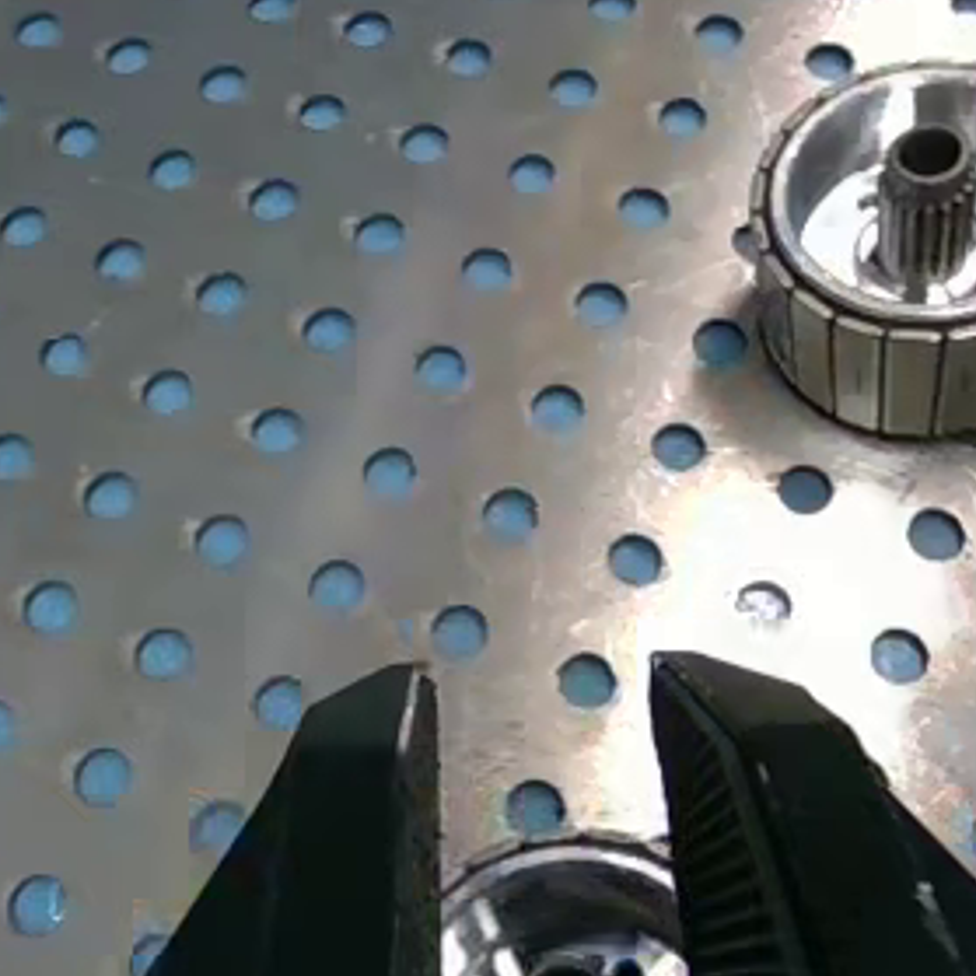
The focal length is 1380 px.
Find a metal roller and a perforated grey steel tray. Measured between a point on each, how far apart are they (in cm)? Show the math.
Metal roller: pixel (939, 201), depth ~ 15.0 cm
Perforated grey steel tray: pixel (19, 218), depth ~ 19.6 cm
Offset across the image ~ 11.4 cm
Depth offset = 19.6 - 15.0 = 4.6 cm
Straight-line distance = sqrt(offset across the image**2 + depth offset**2) = sqrt(11.4**2 + 4.6**2) = 12.3 cm
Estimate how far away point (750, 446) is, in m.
0.168
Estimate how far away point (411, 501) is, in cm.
17.0
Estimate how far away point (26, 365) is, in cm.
18.5
